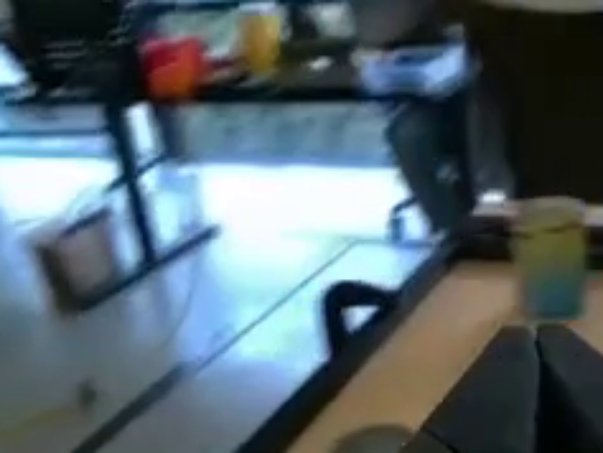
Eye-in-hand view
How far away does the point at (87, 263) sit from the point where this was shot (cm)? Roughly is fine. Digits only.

320

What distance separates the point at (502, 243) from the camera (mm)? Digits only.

878

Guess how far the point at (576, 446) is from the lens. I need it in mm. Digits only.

77

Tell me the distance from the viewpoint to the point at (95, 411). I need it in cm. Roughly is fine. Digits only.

247

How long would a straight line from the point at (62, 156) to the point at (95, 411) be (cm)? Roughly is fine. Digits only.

207

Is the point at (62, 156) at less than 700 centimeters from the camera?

Yes.

